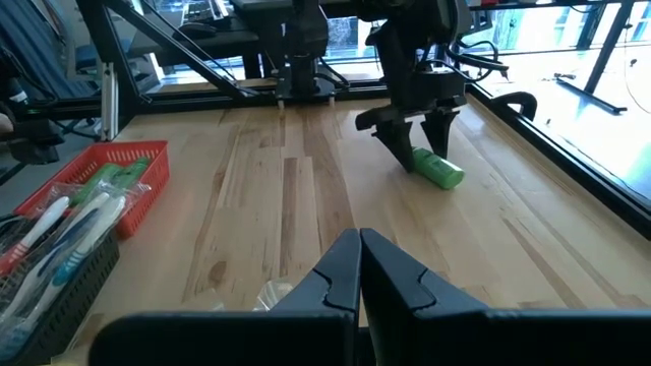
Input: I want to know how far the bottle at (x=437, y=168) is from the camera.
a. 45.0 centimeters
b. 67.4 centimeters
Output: a
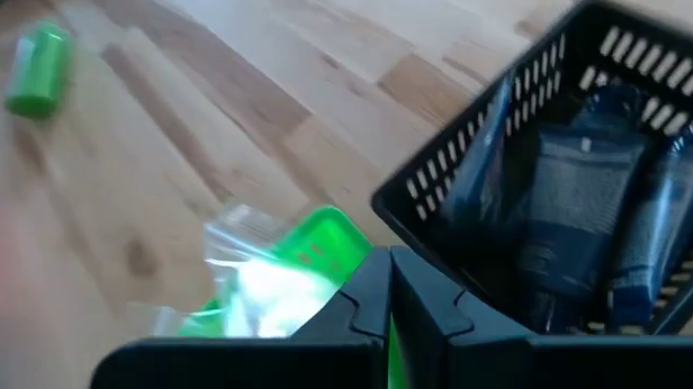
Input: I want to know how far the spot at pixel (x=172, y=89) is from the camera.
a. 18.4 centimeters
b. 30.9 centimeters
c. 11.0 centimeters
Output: b
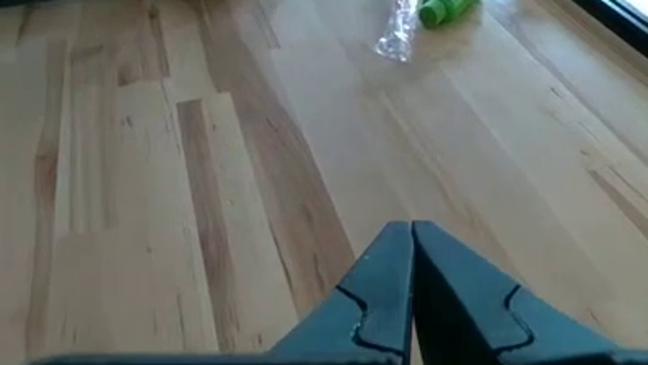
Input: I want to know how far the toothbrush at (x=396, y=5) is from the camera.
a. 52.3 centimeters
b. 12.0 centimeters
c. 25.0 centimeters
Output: a
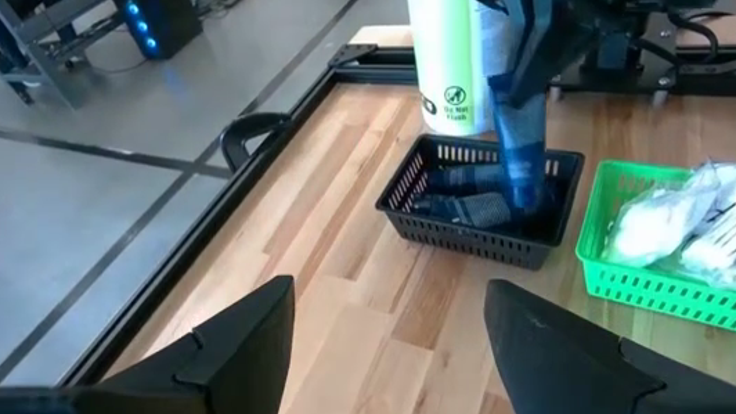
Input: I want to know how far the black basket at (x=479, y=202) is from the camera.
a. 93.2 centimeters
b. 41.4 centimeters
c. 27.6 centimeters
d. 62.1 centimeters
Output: b
